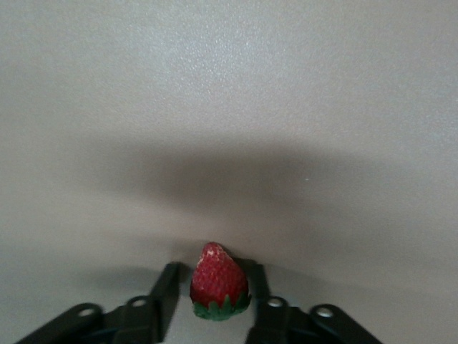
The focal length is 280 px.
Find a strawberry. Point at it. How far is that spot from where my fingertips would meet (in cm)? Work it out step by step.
Where the fingertips would meet: pixel (213, 280), depth ≈ 16.4 cm
Strawberry: pixel (218, 293), depth ≈ 12.7 cm
Ahead = object depth − fingertip depth = 12.7 − 16.4 = -3.7 cm
Right of the fingertips ≈ 0.5 cm
Down from the fingertips ≈ -0.8 cm
Total distance = √(ahead² + right² + down²) = √((-3.7)² + 0.5² + (-0.8)²) = 3.8 cm
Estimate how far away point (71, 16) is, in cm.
12.6
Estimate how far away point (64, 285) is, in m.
0.16
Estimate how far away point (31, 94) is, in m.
0.13
